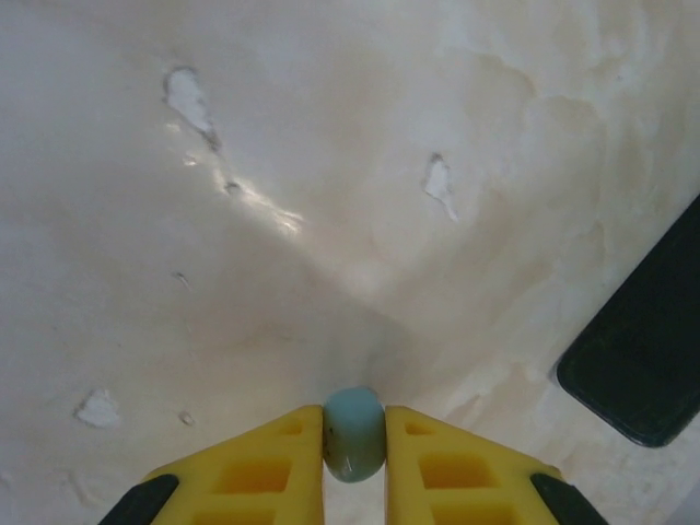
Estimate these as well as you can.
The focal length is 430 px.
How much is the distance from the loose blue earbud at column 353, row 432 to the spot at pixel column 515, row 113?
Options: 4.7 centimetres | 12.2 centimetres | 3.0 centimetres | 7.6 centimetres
7.6 centimetres
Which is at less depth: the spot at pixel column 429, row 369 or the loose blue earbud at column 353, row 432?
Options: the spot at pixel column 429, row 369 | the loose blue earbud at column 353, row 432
the loose blue earbud at column 353, row 432
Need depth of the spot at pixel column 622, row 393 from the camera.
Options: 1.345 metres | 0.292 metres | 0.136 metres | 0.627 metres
0.136 metres
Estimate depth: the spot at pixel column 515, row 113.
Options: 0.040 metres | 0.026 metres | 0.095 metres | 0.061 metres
0.095 metres
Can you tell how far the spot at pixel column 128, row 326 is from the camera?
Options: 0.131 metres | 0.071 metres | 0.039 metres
0.071 metres
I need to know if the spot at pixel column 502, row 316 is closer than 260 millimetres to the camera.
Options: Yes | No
Yes
